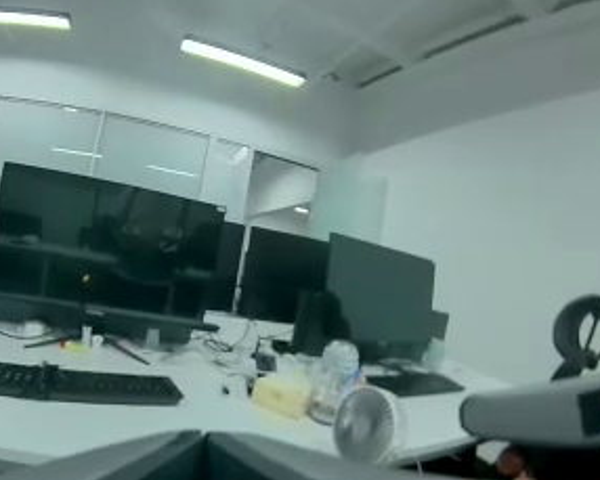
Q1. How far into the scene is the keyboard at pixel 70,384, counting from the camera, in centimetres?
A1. The keyboard at pixel 70,384 has a depth from the camera of 43.8 centimetres.

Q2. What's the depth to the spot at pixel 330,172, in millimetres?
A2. The spot at pixel 330,172 appears at a camera distance of 3954 millimetres.

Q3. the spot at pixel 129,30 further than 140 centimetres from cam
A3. Yes.

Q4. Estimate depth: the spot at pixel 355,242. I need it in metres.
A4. The spot at pixel 355,242 appears at a camera distance of 1.148 metres.

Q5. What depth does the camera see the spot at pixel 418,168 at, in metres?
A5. From where the picture was taken, the spot at pixel 418,168 is about 3.217 metres away.

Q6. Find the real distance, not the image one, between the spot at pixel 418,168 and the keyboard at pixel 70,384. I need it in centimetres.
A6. The distance from the spot at pixel 418,168 to the keyboard at pixel 70,384 is 334.3 centimetres.

